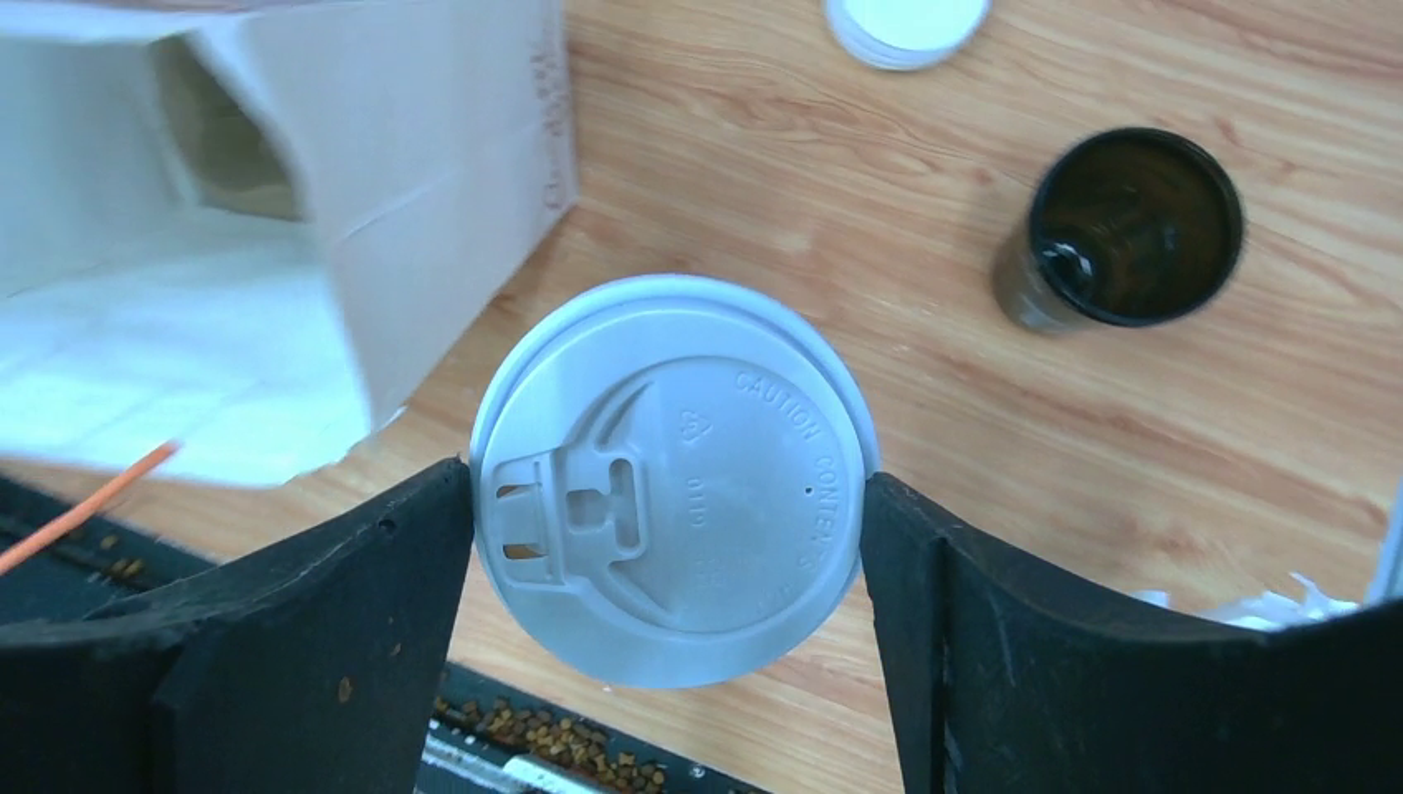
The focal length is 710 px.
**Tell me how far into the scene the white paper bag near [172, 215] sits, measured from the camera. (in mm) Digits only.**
389

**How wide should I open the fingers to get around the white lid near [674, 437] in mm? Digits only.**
79

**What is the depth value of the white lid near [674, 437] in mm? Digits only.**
142

